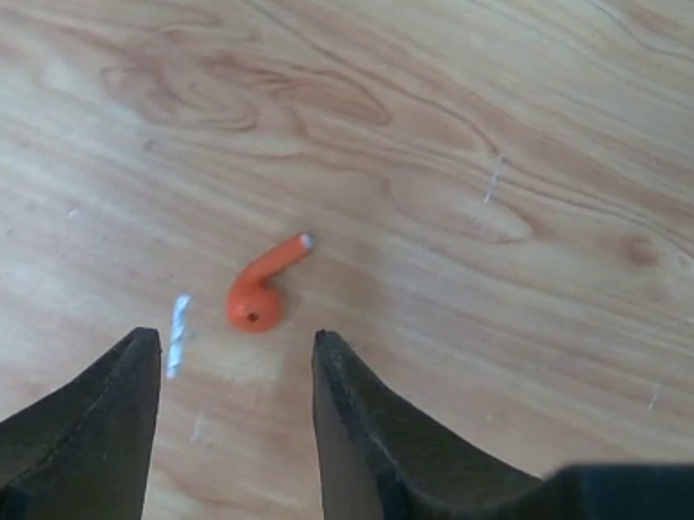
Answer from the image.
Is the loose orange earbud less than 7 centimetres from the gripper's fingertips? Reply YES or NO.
YES

